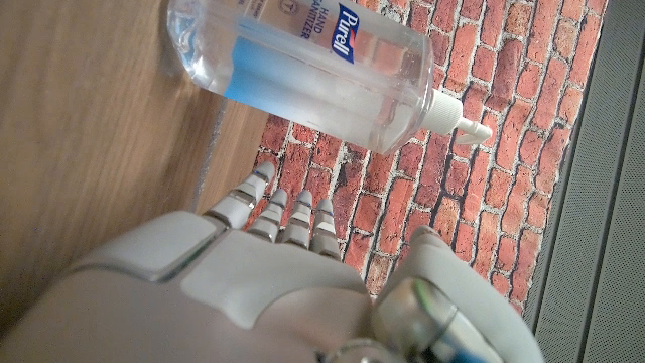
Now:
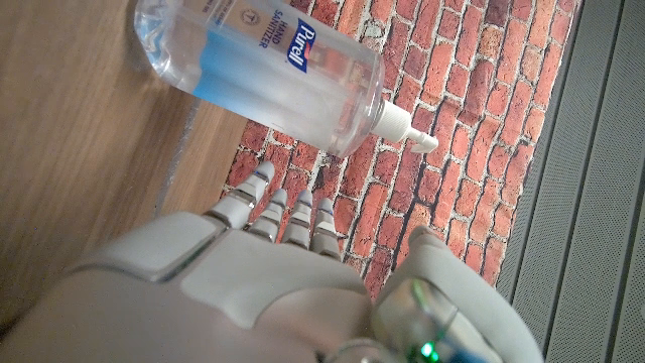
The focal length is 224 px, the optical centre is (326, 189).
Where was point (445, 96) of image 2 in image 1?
[471, 81]
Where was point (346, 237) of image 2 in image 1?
[371, 235]
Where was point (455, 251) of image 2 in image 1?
[486, 245]
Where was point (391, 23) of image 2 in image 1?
[410, 8]
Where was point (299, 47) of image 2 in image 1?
[343, 36]
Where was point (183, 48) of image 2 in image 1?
[215, 47]
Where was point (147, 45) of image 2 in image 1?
[180, 46]
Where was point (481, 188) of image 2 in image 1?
[513, 176]
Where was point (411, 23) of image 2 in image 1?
[431, 6]
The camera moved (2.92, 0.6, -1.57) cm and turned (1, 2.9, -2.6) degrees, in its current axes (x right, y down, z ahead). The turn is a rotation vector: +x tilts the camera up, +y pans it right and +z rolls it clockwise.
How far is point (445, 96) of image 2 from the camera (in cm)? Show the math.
In image 1: (471, 81)
Lens distortion: small, but non-square pixels can throw off triangulation
Estimated depth ≈ 64.2 cm
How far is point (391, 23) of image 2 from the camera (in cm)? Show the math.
In image 1: (410, 8)
Lens distortion: small, but non-square pixels can throw off triangulation
Estimated depth ≈ 62.2 cm
